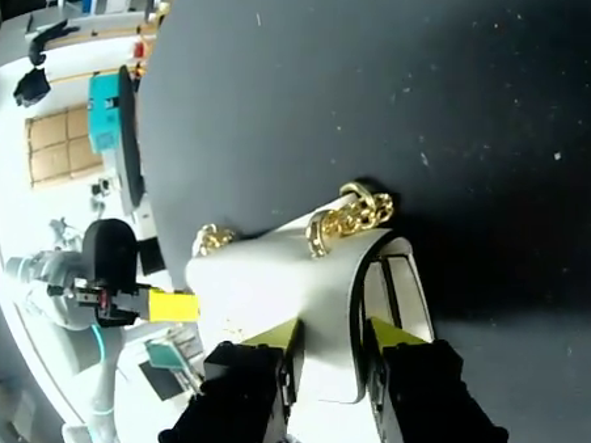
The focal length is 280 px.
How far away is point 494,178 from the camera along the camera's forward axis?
0.076m

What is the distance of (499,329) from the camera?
0.083 metres

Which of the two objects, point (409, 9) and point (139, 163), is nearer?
point (409, 9)

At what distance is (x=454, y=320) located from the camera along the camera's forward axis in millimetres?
100

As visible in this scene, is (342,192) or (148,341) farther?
(148,341)

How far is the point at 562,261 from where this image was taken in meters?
0.060

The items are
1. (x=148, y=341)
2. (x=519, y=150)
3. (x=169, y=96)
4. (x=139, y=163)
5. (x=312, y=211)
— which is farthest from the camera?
(x=148, y=341)

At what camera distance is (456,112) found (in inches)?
3.17

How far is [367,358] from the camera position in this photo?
8.8cm

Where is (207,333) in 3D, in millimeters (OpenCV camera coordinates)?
(-73, 90, 205)

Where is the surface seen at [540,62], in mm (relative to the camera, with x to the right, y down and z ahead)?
(75, -51, 50)

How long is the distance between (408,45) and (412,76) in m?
0.014

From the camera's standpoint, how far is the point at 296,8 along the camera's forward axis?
0.124 meters

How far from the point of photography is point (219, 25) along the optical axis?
19.3 cm

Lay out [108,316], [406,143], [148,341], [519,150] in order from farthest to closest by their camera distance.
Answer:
1. [148,341]
2. [108,316]
3. [406,143]
4. [519,150]

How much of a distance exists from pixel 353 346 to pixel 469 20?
12.3cm

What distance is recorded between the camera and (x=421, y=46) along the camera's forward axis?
8.2cm

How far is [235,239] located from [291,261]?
0.437ft

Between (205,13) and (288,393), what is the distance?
310 mm

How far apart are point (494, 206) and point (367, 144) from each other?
0.196ft

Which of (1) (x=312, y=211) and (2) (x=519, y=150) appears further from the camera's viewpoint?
(1) (x=312, y=211)

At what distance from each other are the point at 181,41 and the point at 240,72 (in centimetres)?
18.2

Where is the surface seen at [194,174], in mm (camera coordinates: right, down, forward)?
(-114, -51, 295)
